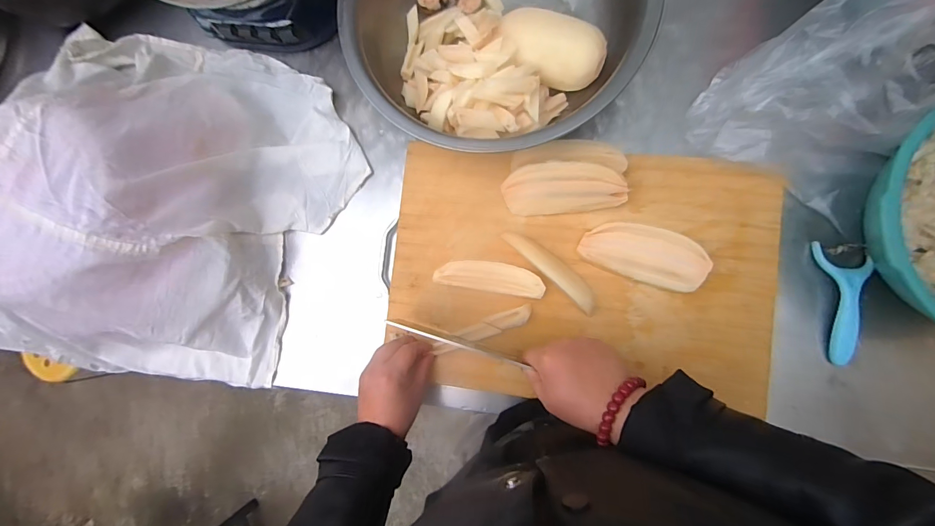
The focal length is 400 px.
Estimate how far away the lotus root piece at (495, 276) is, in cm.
50.9
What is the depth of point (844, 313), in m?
0.457
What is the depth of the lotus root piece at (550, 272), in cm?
49.9
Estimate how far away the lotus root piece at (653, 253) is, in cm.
48.4
